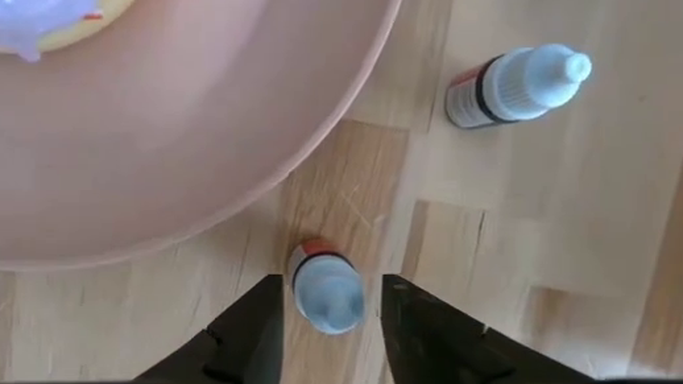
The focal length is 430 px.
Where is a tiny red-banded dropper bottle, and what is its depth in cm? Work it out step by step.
Position in the image: (326, 292)
Opposite edges: (300, 313), (350, 263)
Size in the image = √((350 − 300)² + (313 − 263)²) = 71 px
Physical size ≈ 1.8 cm
Depth = focal length × physical size ÷ size in the image = 430 × 1.8 ÷ 71 = 10.9 cm
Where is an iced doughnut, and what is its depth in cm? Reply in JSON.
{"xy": [24, 11], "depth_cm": 9.5}
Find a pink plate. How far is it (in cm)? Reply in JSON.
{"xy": [302, 151], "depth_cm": 10.7}
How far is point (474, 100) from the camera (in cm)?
11.9
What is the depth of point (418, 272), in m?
0.14
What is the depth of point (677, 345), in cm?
15.1
